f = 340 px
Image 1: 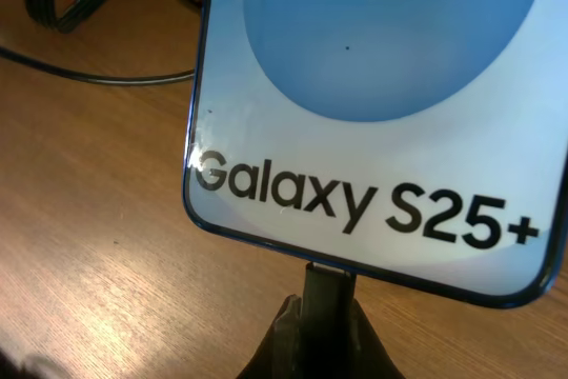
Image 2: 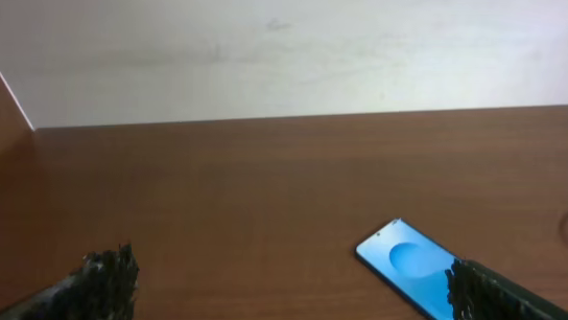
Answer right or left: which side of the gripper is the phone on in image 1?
Right
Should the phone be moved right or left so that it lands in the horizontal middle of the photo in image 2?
Left
